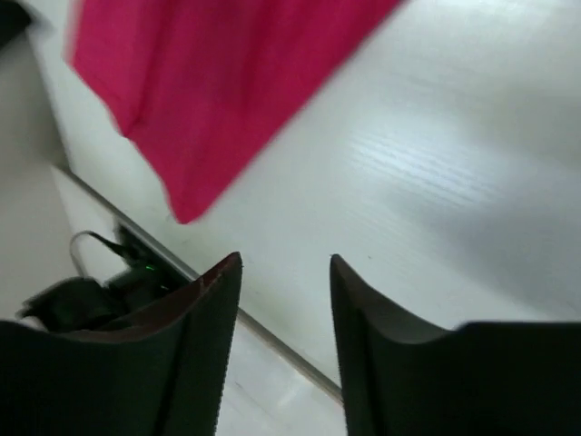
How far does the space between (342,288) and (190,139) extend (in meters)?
0.26

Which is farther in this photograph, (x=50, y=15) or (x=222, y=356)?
(x=50, y=15)

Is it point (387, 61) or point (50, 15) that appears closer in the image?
point (387, 61)

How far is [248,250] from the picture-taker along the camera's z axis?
1.180ft

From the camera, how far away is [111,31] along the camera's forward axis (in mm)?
347

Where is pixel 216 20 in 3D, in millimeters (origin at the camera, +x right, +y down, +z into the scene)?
(-59, -140, 254)

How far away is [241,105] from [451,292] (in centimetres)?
20.1

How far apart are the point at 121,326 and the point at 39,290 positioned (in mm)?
779

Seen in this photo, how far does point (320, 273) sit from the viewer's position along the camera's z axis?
0.999 feet

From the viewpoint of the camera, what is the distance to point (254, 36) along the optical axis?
238 mm

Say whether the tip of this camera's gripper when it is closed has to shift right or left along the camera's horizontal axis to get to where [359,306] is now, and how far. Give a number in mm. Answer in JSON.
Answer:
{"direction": "right", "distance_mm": 21}

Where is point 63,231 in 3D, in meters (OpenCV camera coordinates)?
(-0.447, 0.030, 0.669)

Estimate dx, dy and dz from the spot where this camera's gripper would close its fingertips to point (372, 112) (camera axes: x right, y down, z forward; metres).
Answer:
(0.050, -0.081, 0.065)

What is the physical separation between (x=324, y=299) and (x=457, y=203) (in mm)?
153

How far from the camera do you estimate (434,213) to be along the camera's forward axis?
215mm

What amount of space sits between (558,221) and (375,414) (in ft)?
0.52

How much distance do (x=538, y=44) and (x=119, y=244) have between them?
0.58 m

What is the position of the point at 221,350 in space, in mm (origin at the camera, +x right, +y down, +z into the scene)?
(-26, 44, 117)

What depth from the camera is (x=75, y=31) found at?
0.40 m

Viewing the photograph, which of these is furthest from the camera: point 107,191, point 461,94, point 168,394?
point 107,191

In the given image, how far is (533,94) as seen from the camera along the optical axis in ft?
0.53

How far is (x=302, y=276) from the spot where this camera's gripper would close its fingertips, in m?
0.18

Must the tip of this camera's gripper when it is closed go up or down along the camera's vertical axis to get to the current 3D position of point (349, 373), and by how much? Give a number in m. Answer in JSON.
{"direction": "down", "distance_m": 0.026}

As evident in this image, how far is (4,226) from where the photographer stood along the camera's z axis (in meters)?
0.58

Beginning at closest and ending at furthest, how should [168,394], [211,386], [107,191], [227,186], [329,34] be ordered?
[168,394] < [211,386] < [329,34] < [227,186] < [107,191]

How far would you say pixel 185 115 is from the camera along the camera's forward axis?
0.32 meters

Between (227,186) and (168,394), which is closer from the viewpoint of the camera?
(168,394)
